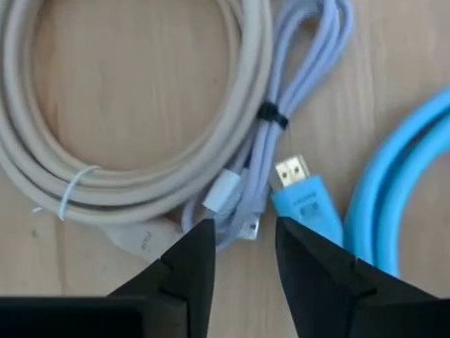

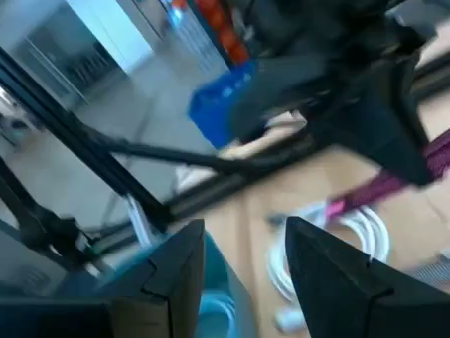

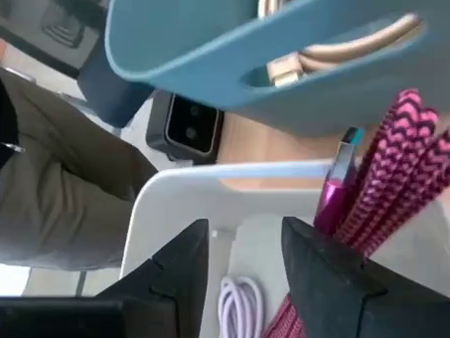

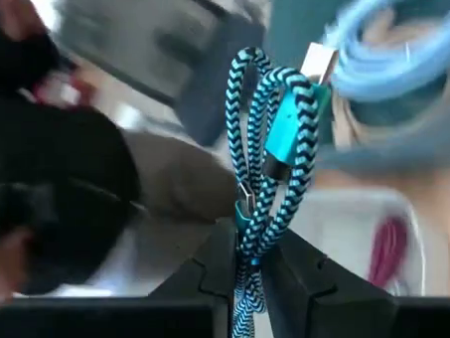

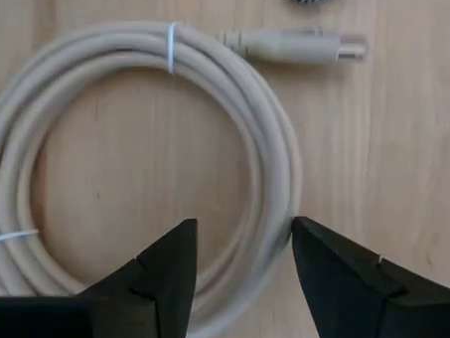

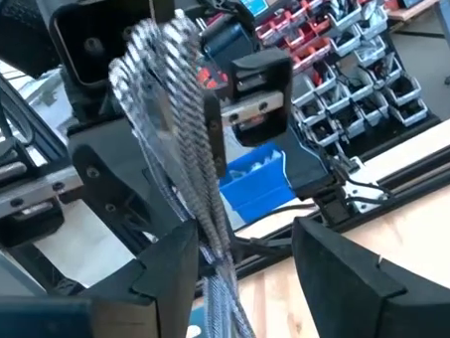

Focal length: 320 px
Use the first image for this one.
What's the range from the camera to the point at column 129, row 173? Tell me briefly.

The depth is 5.2 in.

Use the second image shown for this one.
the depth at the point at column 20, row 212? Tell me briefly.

Depth: 25.6 in.

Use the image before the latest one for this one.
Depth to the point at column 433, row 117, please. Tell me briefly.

The camera is 5.2 in from the point at column 433, row 117.

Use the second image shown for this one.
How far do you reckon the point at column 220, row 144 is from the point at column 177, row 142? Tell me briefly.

Close to 26.4 in.

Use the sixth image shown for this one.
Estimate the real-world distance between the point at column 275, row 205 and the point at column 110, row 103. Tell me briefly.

83.8 in or so.

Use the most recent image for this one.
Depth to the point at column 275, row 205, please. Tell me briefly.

Close to 88.0 in.

